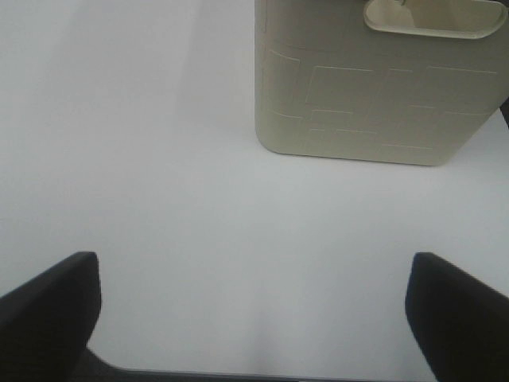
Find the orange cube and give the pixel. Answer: I can't find the orange cube in this picture.
The gripper must shift which way to line up with the beige basket located at (358, 103), left or right? Answer: right
